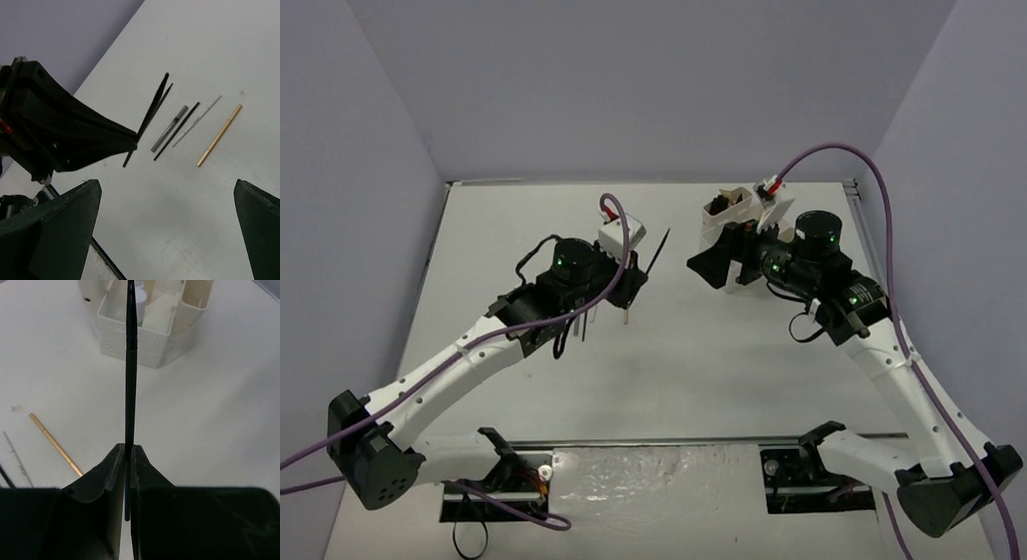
Input: I need the distance between the fingertips and the gold pencil at 218,135. Tell me briefly.
Output: About 14.5 inches.
